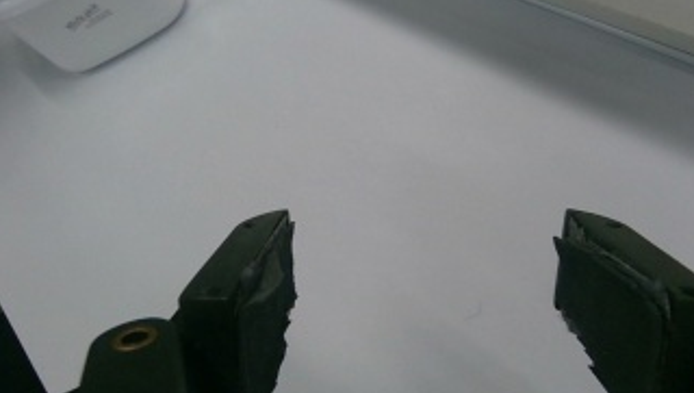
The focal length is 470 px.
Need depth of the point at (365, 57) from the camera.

27.2 cm

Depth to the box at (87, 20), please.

31.9 cm

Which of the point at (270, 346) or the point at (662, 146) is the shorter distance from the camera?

the point at (270, 346)

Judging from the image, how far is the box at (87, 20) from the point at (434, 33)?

22.2 cm

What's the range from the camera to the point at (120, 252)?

26.4 cm

